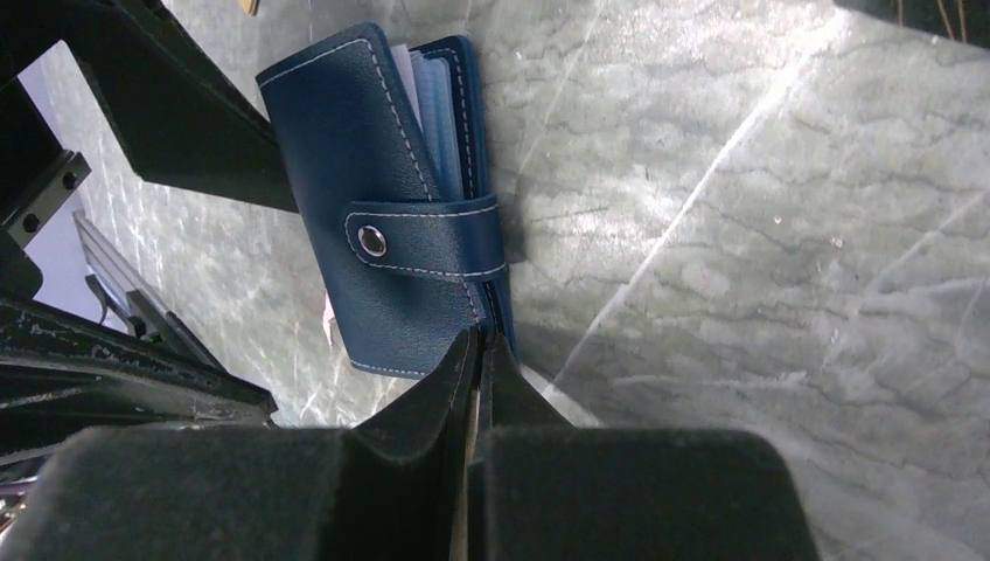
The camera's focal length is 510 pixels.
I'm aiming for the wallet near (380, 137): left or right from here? left
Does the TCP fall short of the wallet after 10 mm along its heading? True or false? True
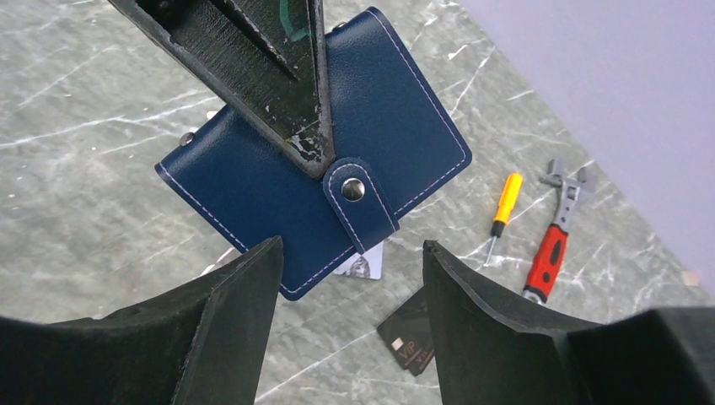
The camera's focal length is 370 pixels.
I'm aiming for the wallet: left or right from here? right
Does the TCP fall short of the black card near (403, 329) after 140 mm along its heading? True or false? False
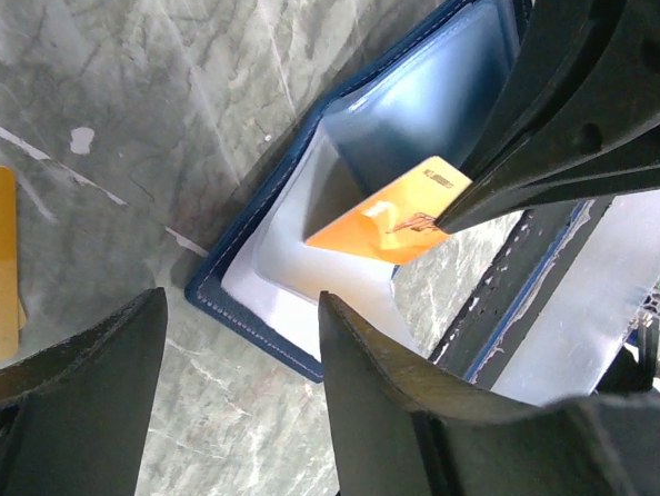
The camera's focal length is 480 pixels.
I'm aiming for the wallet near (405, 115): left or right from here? right
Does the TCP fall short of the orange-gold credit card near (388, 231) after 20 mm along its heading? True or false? True
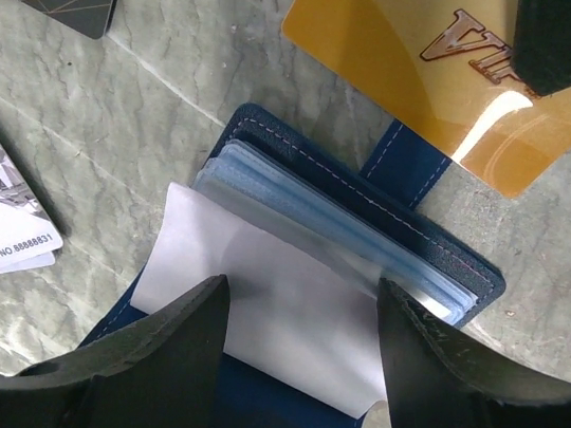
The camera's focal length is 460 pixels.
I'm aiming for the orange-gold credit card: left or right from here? right
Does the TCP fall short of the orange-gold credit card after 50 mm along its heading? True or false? False
